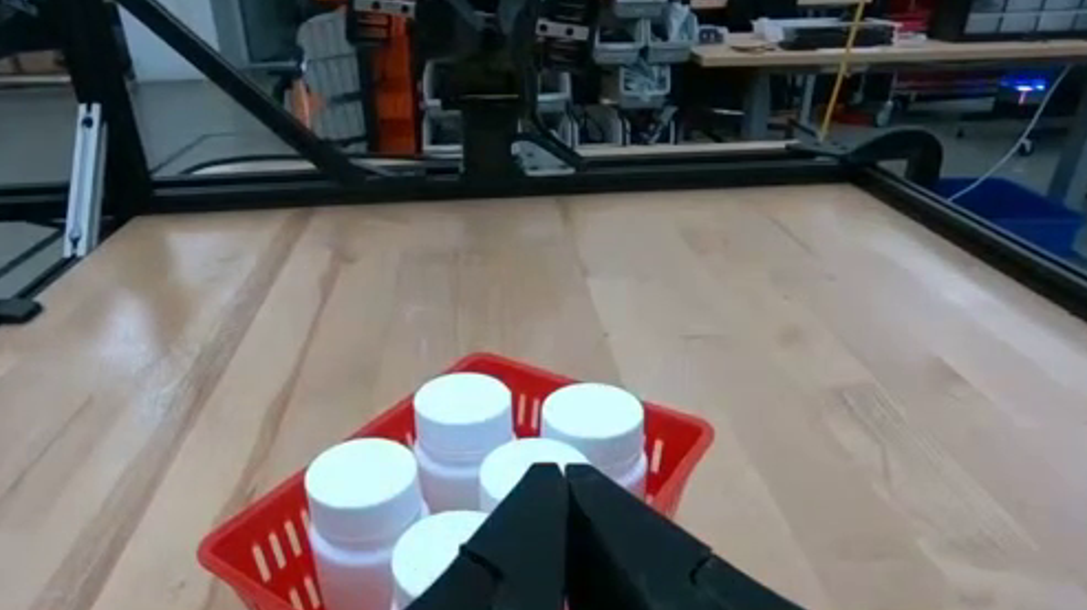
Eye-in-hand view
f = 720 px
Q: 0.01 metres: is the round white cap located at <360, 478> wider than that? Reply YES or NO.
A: YES.
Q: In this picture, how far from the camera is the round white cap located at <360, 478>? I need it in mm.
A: 223 millimetres.
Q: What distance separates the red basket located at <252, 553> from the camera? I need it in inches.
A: 9.3 inches.
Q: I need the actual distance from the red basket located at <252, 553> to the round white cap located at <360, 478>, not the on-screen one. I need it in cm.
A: 4.8 centimetres.
